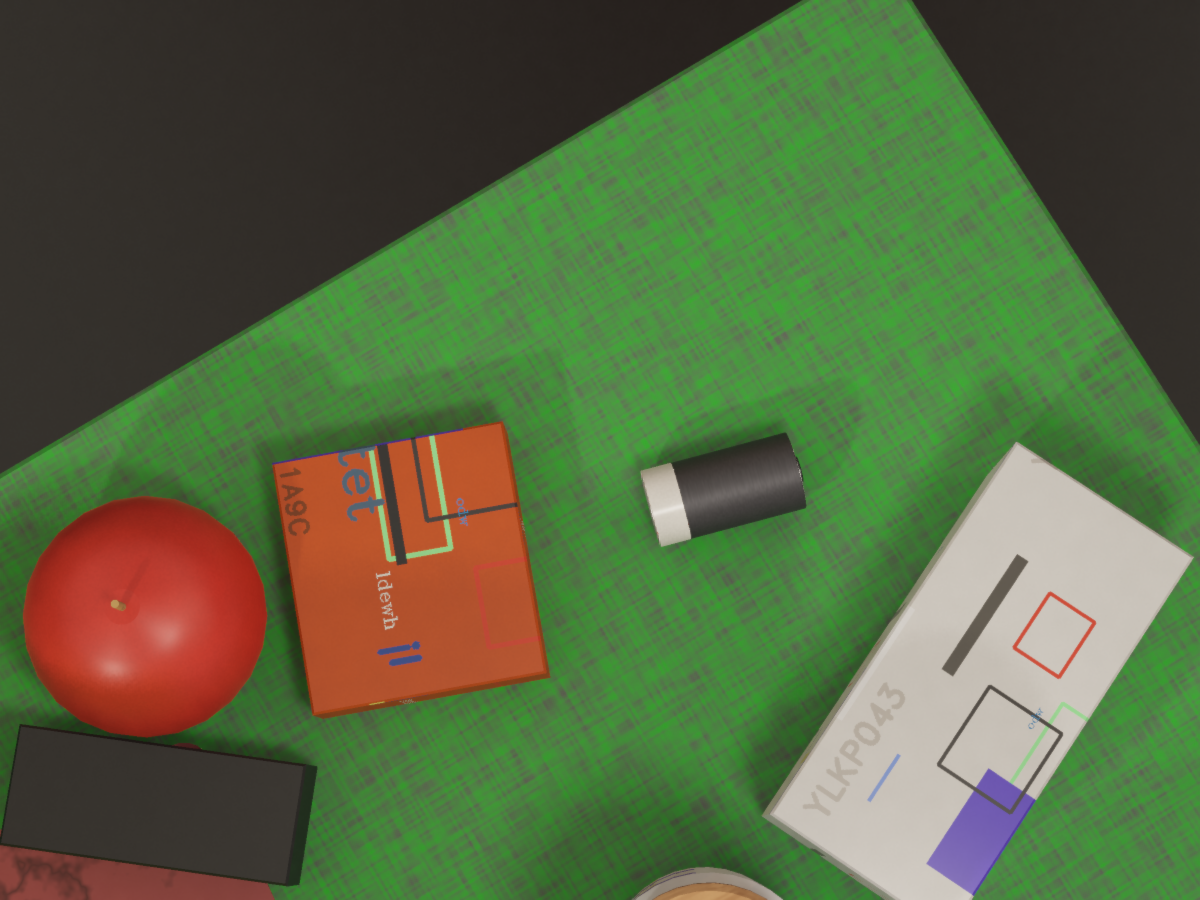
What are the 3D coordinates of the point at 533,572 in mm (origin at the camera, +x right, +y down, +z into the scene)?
(-22, 41, 860)

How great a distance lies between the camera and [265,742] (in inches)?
33.63

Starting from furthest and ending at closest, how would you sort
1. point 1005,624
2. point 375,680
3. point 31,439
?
point 31,439
point 375,680
point 1005,624

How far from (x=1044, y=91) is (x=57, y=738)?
1082 mm

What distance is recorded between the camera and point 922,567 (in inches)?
33.71

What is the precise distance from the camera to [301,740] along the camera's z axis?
85.4cm

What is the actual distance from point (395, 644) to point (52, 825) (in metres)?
0.124

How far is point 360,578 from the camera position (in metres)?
0.834

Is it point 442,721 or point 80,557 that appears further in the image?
point 442,721

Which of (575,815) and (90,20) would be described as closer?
(575,815)

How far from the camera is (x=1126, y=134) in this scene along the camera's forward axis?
1734 mm

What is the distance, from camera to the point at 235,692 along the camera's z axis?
82.2cm

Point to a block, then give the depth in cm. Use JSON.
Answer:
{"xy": [158, 805], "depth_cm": 82.4}

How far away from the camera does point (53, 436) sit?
172.6 cm

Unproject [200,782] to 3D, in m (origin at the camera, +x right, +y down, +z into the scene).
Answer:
(-0.128, 0.106, 0.825)

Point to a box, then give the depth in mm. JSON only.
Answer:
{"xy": [978, 684], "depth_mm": 772}

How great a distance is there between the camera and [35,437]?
1726 mm

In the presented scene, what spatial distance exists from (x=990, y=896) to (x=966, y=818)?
8.4 cm

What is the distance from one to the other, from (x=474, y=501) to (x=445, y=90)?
0.955 metres
